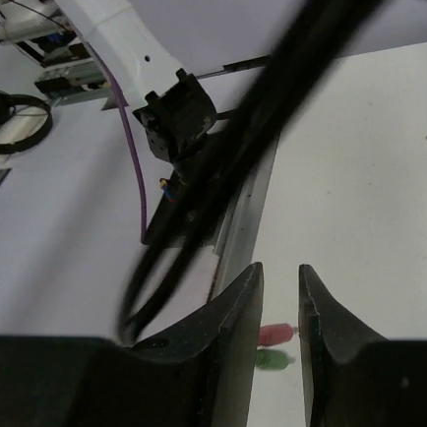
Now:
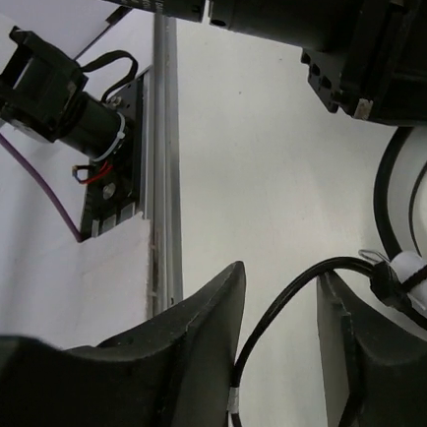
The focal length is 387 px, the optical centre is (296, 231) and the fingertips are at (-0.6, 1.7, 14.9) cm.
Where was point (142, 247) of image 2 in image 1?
[206, 276]
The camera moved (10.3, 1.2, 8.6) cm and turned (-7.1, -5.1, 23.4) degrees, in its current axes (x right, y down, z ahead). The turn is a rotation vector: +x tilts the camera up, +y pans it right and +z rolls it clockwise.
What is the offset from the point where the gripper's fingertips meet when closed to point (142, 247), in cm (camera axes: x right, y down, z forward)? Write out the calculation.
Same point in image 1: (206, 276)
Lens distortion: small
With the camera's turn undone = (206, 276) rotated by (7.1, 5.1, -23.4) degrees = (257, 253)
Disparity in x = 257 - 142 = 115 px
Pixels from centre = 257 - 296 = -39 px
Depth = (focal length × move right - pixels from centre × move ahead) / disparity = (387 × 10.3 - (-39) × 8.6) / 115 = (3986.1 - (-335.4)) / 115 = 4321.5 / 115 = 37.6 cm
Right of the camera = (x - centre x) × depth / focal length = (142 - 296) × 37.6 / 387 = -15.0 cm
Down from the camera = (y - centre y) × depth / focal length = (247 - 231) × 37.6 / 387 = 1.6 cm
Offset = (right, down, depth) - fingertips = (-15.0, 1.6, 37.6) - (-0.6, 1.7, 14.9) = (-14.4, -0.1, 22.7) cm
Would the fingertips close on that exact spot? no
